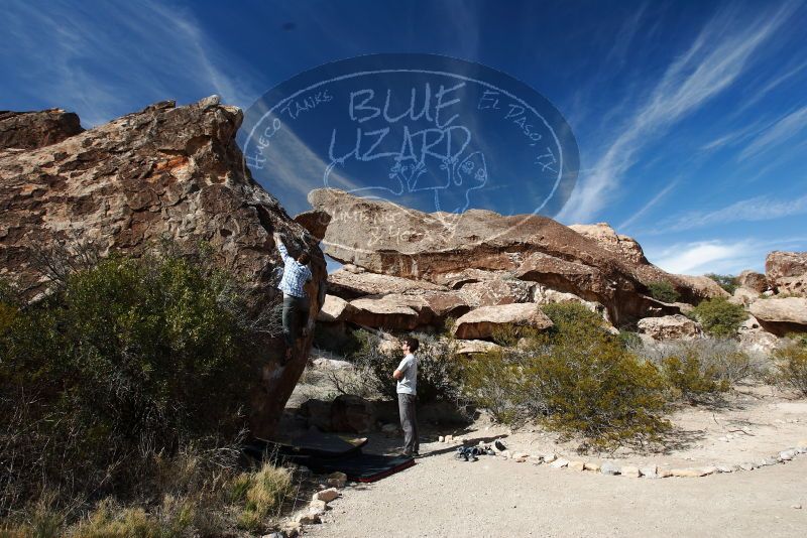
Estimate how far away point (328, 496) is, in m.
3.880
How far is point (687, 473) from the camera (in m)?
4.281
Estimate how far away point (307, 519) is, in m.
3.361
